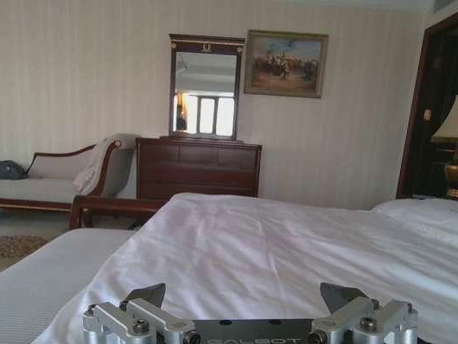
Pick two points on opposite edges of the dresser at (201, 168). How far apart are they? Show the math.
Actual size ≈ 113.2 cm
Edges: (137, 168), (259, 168)
Size in the image = 259 − 137 = 122 px
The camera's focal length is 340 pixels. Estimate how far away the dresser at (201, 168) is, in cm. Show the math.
Distance = focal length × actual size / size in the image = 340 × 113.2 / 122 = 315.5 cm
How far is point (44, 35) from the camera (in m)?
3.345
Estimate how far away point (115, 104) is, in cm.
349.3
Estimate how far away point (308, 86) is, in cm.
345.7
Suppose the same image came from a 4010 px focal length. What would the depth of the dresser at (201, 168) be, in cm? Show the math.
Distance = focal length × actual size / size in the image = 4010 × 113.2 / 122 = 3720.8 cm
